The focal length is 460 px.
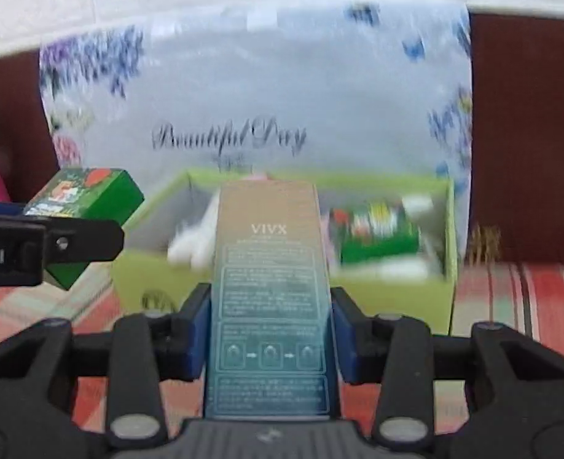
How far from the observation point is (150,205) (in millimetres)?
422

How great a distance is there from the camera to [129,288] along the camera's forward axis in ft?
1.21

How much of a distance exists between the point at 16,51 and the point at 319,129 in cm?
42.1

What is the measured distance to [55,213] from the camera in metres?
0.19

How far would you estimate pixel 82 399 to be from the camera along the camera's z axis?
1.072 feet

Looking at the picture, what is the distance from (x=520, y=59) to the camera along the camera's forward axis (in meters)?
0.33

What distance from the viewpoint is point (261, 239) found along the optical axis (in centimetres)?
14.7

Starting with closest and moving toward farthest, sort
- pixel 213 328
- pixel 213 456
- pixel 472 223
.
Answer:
1. pixel 213 456
2. pixel 213 328
3. pixel 472 223

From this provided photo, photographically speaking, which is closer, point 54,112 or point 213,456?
point 213,456

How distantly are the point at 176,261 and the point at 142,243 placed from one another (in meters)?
0.10

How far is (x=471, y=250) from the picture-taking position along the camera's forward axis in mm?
433

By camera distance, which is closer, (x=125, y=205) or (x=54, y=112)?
(x=125, y=205)

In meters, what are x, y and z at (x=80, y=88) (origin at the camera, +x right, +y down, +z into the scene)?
(-0.232, -0.159, 0.470)

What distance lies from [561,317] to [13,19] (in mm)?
708

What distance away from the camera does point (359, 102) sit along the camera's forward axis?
1.294 feet

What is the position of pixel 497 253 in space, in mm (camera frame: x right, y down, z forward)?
(218, 28, 426)

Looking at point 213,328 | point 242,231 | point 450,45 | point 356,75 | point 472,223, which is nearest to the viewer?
point 213,328

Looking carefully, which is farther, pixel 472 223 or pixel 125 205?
pixel 472 223

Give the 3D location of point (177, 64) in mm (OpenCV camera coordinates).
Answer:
(-104, -163, 426)

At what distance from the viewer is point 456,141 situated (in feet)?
1.26

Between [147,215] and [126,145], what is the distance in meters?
0.12

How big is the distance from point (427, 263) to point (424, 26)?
19.8cm
